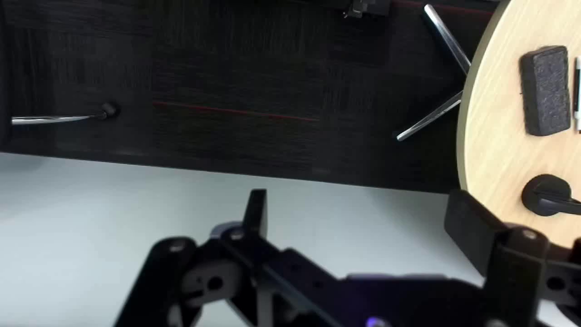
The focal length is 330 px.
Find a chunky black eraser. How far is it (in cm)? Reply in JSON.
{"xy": [545, 61], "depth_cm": 46.4}
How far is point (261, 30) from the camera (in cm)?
114.4
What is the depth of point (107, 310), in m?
0.560
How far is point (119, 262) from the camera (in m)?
0.681
